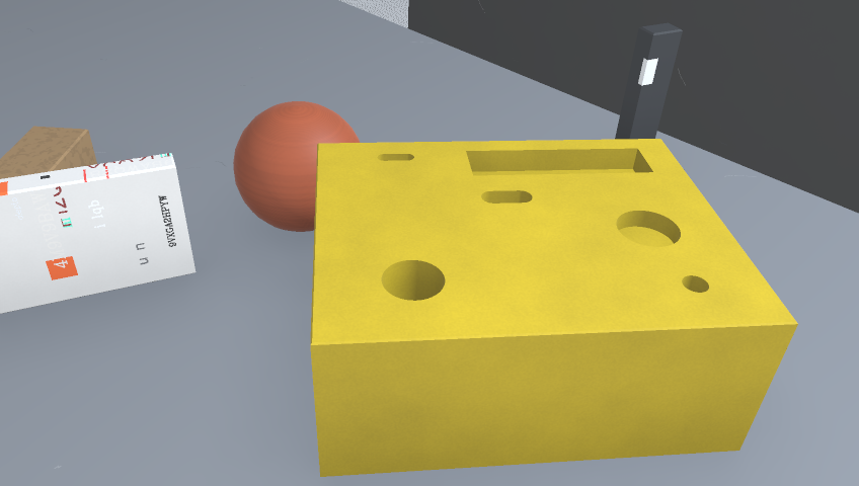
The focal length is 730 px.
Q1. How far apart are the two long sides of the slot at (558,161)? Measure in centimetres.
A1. Roughly 1.8 centimetres

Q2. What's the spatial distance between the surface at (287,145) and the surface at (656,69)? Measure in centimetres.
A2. Roughly 19.1 centimetres

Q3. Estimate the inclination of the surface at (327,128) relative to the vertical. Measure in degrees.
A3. Roughly 55 degrees

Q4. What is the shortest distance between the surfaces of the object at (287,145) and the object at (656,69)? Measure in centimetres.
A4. Roughly 14.6 centimetres

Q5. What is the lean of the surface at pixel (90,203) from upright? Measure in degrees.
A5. Roughly 0 degrees

